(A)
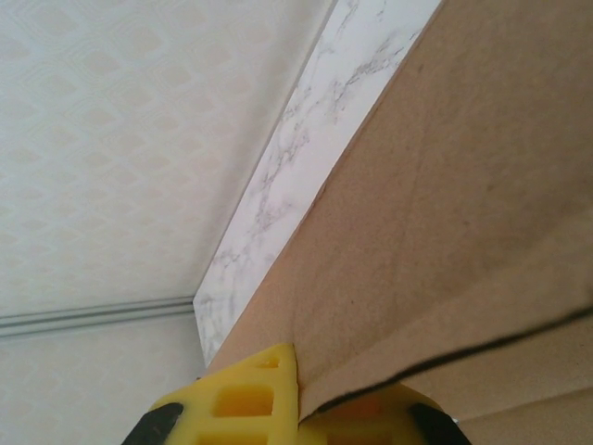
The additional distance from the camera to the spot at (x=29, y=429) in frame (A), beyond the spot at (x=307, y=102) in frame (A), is 21.0 cm.
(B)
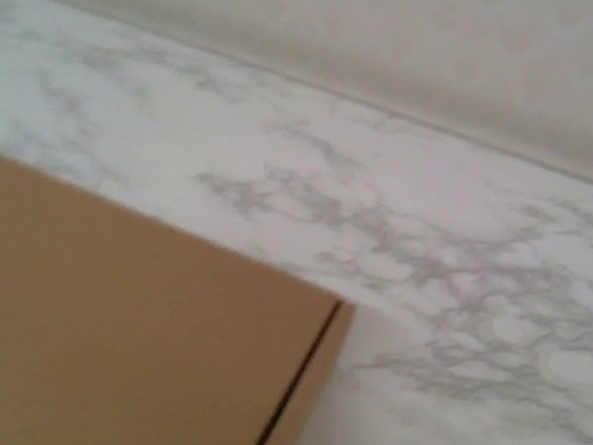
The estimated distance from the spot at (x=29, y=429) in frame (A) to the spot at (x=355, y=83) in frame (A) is 72.8 cm.
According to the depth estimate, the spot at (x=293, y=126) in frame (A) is 41.3 cm from the camera.
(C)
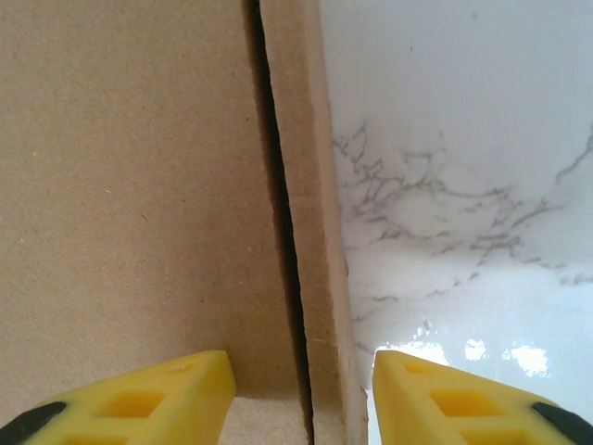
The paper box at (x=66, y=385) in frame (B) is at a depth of 26.2 cm.
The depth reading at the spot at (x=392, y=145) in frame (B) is 50.6 cm.
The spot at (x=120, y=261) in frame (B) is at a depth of 31.7 cm.
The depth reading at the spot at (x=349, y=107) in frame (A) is 32.8 cm.
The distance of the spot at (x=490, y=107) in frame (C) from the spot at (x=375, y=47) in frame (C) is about 3.9 cm.
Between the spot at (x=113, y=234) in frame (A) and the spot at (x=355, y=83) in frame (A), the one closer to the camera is the spot at (x=355, y=83) in frame (A).
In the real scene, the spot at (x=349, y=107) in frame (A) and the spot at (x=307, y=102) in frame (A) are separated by 7.2 cm, point to point.
